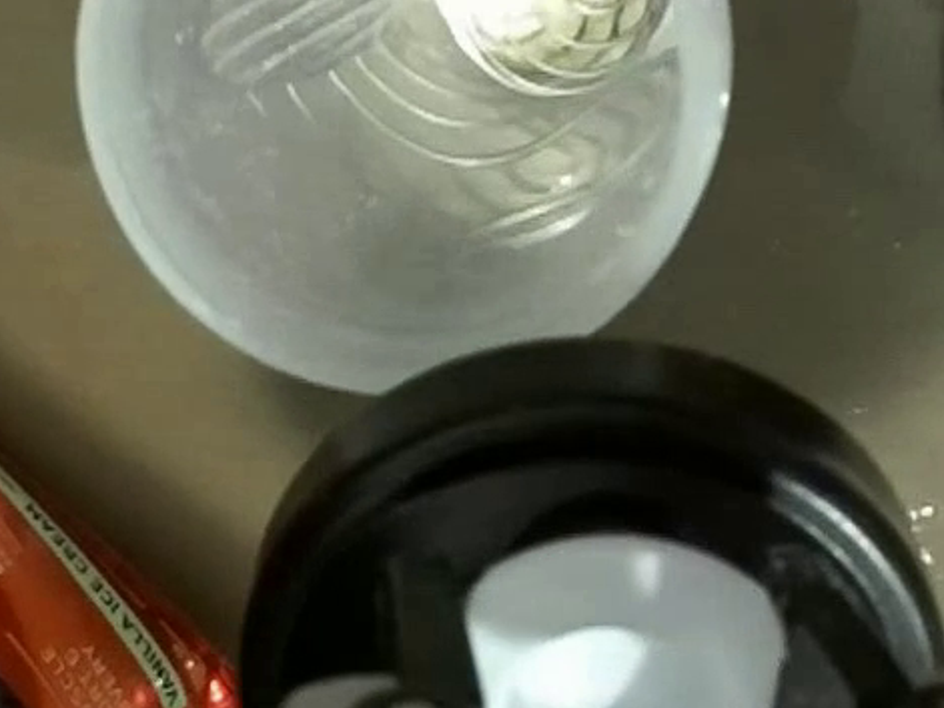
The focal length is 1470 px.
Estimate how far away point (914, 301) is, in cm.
38.1
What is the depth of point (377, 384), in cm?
22.8
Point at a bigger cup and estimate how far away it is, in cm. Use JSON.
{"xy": [405, 5], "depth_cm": 33.6}
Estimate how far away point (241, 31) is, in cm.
23.8
